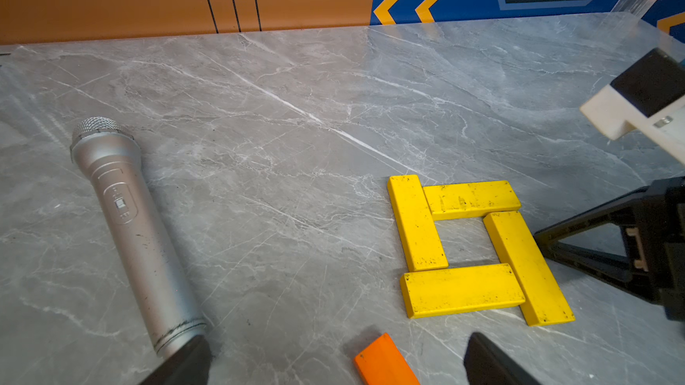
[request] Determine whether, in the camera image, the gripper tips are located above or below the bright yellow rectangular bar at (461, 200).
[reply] In the camera image, the gripper tips are below the bright yellow rectangular bar at (461, 200).
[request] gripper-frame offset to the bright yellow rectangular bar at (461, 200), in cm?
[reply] Shift 11.5cm right, 2.7cm down and 16.0cm forward.
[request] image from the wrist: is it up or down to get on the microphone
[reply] That's a move up.
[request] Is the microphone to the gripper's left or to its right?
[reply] Easy: left.
